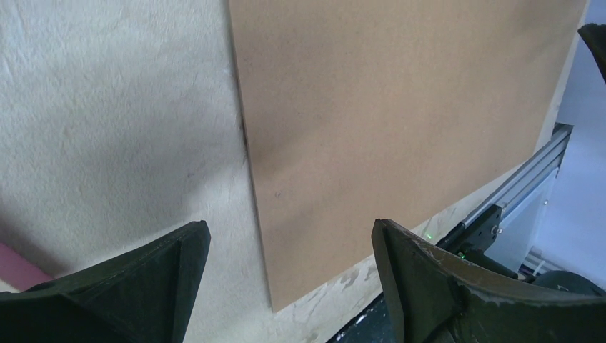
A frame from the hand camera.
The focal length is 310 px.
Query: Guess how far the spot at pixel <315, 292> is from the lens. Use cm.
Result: 25.0 cm
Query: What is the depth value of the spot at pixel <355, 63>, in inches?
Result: 7.2 in
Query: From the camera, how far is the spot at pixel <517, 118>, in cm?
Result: 35.0 cm
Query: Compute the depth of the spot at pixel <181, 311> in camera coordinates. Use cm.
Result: 11.6 cm
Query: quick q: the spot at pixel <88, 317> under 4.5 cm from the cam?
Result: No
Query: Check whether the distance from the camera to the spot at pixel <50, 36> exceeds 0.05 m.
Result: Yes
